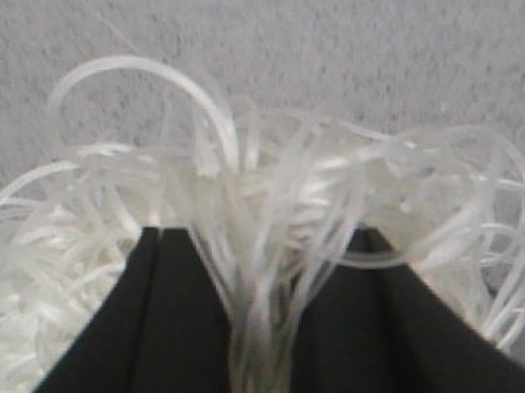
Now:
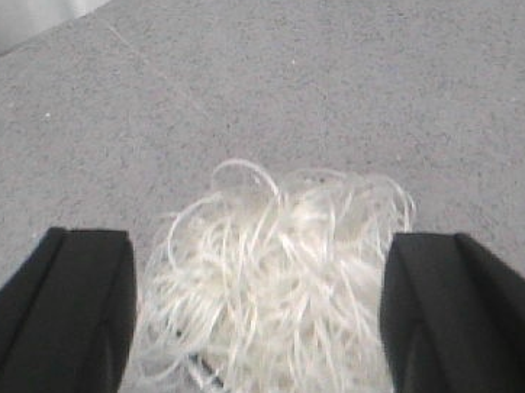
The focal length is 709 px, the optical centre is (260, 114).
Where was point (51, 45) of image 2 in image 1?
out of view
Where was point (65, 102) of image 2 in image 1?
out of view
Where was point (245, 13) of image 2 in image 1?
out of view
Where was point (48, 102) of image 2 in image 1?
out of view
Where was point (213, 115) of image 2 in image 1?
[142, 45]
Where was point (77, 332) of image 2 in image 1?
on the gripper
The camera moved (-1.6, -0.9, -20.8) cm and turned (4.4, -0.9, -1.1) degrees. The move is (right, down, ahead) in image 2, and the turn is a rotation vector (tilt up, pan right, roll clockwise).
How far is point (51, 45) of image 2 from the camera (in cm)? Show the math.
Same point in image 1: out of view, so can't triangulate
Depth by eye ≈ 65.0 cm
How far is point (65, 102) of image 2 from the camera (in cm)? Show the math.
Same point in image 1: out of view, so can't triangulate
Depth by eye ≈ 59.6 cm
